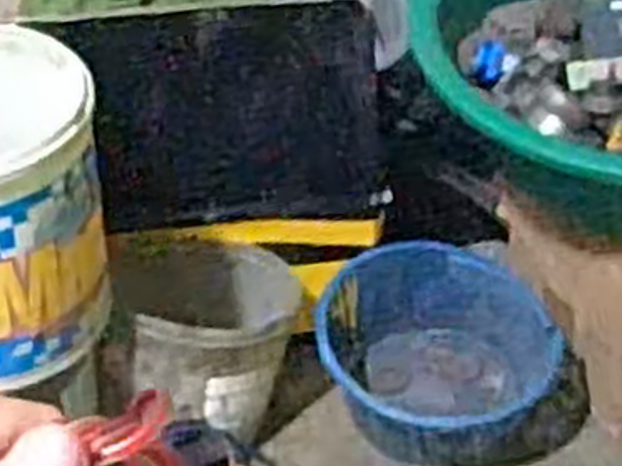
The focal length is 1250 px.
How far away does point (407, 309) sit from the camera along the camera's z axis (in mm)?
1042

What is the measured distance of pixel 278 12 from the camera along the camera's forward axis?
3.032 feet

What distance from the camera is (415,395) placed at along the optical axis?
3.456 feet

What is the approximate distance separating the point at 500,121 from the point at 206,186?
26.1cm

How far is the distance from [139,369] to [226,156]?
0.182 m

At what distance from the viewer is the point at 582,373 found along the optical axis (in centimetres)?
103.2

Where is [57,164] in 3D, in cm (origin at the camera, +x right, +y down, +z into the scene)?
(-16.0, -4.3, 77.9)

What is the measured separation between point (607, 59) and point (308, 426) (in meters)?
0.378

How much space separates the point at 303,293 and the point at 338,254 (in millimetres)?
54

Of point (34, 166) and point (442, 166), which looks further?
point (442, 166)

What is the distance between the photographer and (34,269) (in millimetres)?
799

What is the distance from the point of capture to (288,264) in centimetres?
102.6

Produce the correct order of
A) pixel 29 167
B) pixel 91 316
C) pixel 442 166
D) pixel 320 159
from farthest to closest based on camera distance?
pixel 442 166, pixel 320 159, pixel 91 316, pixel 29 167

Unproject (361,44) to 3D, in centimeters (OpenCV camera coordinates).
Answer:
(3.8, -14.1, 93.0)

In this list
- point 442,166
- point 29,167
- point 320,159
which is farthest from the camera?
point 442,166

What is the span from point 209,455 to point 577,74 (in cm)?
37.7

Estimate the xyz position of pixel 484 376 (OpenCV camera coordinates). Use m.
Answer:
(0.141, 0.117, 1.046)

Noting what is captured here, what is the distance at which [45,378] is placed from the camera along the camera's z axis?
2.890 ft

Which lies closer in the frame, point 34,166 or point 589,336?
point 34,166

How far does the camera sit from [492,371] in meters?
1.042

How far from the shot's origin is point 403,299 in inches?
41.01

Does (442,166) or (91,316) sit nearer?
(91,316)

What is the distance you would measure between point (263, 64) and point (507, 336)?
0.989ft
